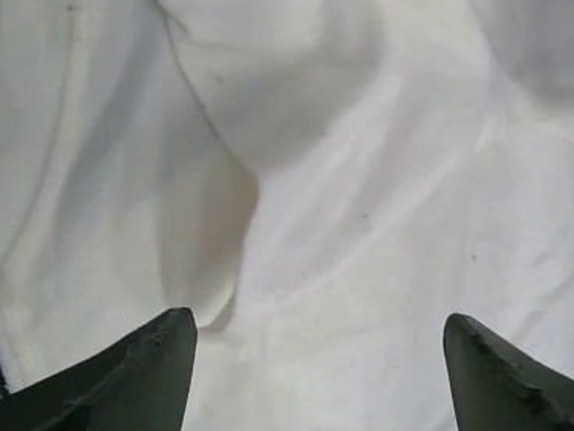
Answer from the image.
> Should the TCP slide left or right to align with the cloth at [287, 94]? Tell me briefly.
To reach the cloth at [287, 94], the hand has to go left.
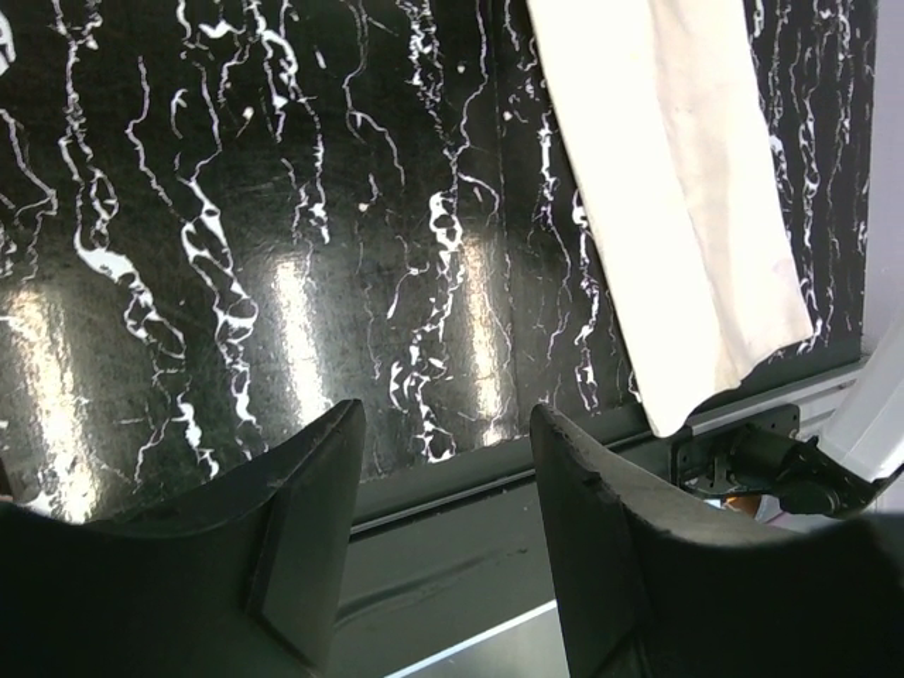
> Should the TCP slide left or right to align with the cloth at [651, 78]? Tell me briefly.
To reach the cloth at [651, 78], the hand has to go right.
